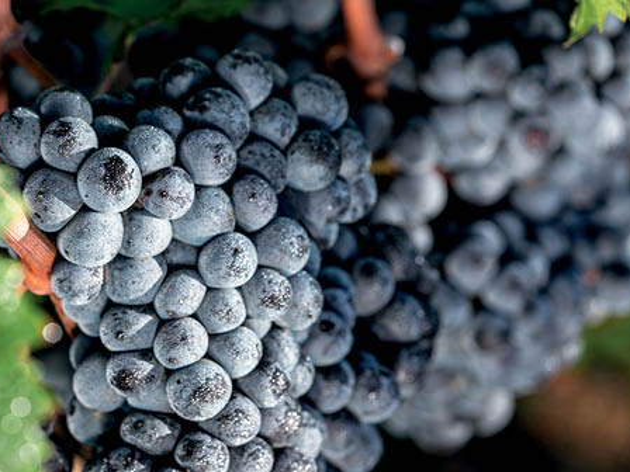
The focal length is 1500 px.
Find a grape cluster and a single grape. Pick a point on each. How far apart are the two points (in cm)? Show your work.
Grape cluster: pixel (211, 357), depth ≈ 32.3 cm
Single grape: pixel (220, 113), depth ≈ 32.5 cm
Gap across the image ≈ 5.3 cm
Depth gap = 32.5 − 32.3 = 0.2 cm
Total distance = √(gap across the image² + depth gap²) = √(5.3² + 0.2²) = 5.3 cm
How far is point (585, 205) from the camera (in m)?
0.45
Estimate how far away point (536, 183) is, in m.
0.42
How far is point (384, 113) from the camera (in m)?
0.40
